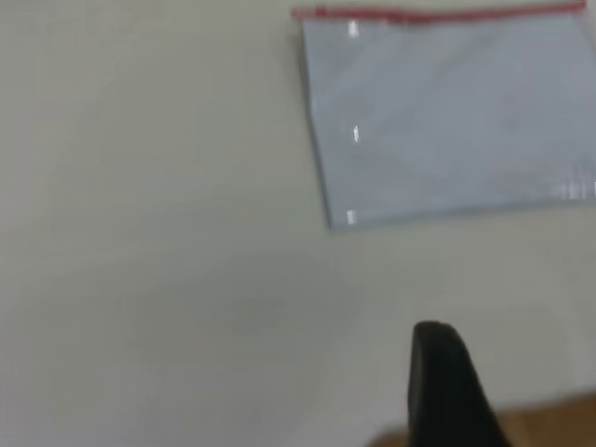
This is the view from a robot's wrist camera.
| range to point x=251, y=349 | 50.2 cm |
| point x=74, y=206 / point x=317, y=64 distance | 27.6 cm |
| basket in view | N |
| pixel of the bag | x=461, y=112 |
